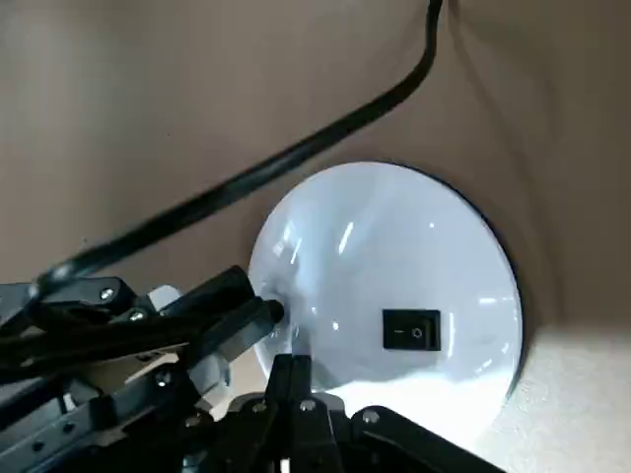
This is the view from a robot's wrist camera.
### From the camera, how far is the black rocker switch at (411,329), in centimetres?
16.4 centimetres

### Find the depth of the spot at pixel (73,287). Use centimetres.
14.9 centimetres

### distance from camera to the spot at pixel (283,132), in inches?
8.5 inches

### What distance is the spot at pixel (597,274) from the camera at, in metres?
0.140 metres

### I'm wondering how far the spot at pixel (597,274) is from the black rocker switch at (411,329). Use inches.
2.9 inches

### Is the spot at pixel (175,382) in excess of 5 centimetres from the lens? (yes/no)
Yes

